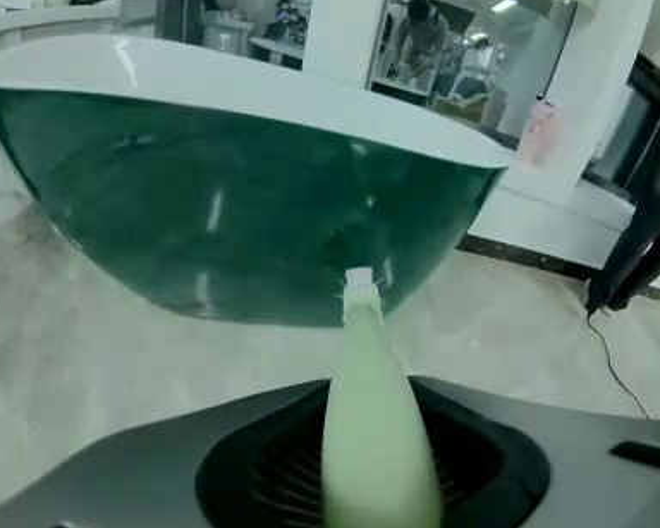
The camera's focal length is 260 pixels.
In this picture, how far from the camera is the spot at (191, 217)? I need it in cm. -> 37.9 cm
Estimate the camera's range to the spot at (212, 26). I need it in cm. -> 100.9 cm
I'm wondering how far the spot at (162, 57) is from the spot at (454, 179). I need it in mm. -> 975 mm
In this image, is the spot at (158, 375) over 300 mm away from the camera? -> yes
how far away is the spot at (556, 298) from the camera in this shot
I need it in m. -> 0.864 m
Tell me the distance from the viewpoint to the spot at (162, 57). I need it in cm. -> 64.8 cm
